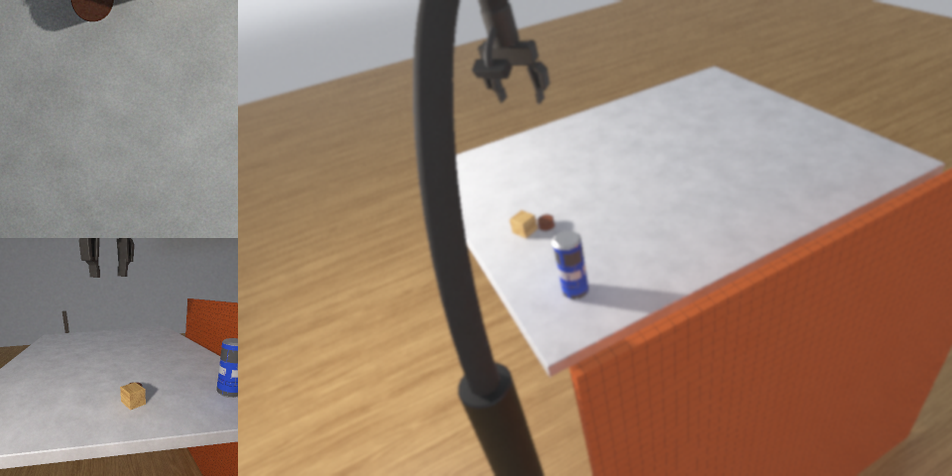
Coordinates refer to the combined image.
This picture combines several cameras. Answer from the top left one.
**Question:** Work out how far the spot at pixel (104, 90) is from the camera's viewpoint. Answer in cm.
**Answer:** I'd say 38.8 cm.

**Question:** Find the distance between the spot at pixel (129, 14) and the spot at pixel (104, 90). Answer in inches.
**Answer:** Just about 3.1 in.

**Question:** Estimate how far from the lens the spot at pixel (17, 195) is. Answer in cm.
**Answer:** It's about 43.9 cm away.

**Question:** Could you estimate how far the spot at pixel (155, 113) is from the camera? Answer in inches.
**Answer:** Approximately 15.6 in.

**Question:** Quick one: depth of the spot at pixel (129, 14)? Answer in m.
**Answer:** 0.359 m, roughly.

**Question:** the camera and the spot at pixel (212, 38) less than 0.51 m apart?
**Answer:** yes

